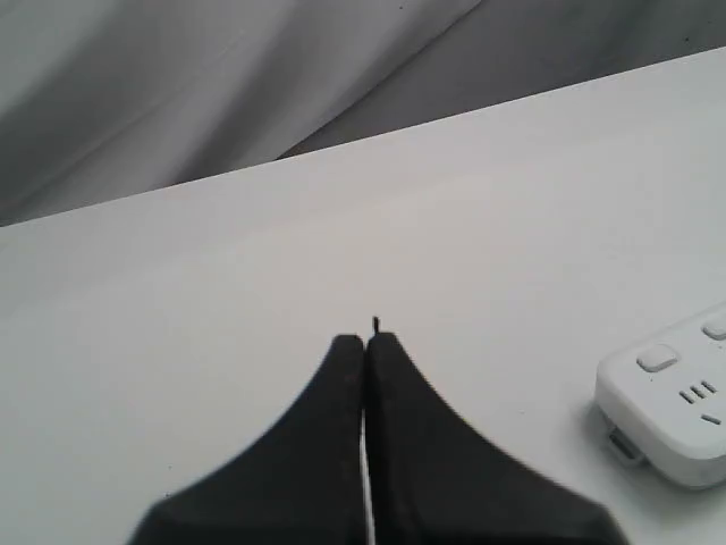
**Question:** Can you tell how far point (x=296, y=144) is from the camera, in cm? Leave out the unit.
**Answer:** 88.9

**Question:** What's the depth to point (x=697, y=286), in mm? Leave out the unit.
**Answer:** 360

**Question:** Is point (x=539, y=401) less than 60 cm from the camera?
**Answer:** Yes.

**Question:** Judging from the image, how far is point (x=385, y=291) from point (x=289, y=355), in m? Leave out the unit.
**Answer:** 0.086

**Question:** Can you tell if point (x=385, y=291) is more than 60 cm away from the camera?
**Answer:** No.

